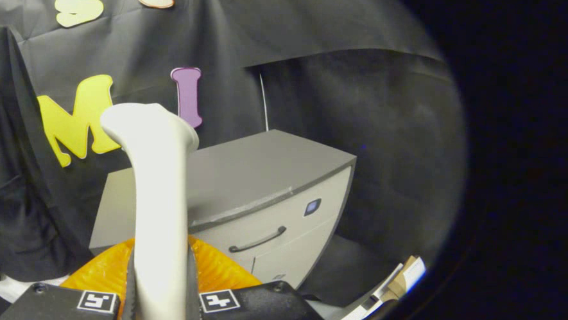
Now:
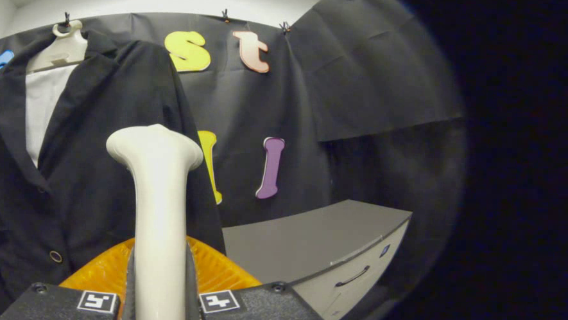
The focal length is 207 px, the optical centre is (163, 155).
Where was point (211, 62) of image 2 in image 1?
[105, 9]
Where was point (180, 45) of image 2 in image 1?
[70, 2]
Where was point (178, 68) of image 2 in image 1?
[68, 25]
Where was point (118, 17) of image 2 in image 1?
out of view
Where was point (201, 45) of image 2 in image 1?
out of view
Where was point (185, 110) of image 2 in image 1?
[11, 83]
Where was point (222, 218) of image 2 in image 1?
hidden
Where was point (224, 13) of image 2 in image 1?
out of view
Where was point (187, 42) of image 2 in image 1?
out of view
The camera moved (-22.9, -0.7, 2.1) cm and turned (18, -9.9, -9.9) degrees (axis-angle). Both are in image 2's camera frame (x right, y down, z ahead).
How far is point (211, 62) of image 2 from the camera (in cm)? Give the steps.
Same point in image 1: (105, 9)
Lens distortion: too large to triangulate
Depth ~ 77.3 cm
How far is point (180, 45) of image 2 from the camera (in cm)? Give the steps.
Same point in image 1: (70, 2)
Lens distortion: too large to triangulate
Depth ~ 76.2 cm
